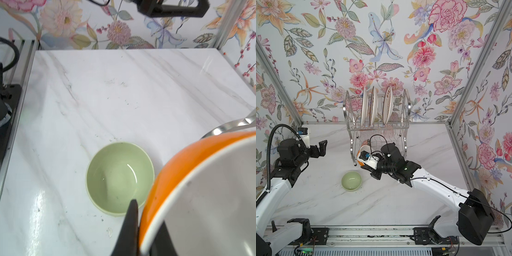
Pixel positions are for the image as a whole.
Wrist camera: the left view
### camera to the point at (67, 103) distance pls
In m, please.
0.420

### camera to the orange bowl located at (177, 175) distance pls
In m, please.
0.065

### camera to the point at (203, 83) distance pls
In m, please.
0.501

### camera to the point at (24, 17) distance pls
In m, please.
0.505

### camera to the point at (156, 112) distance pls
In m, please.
0.420

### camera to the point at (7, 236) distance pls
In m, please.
0.270

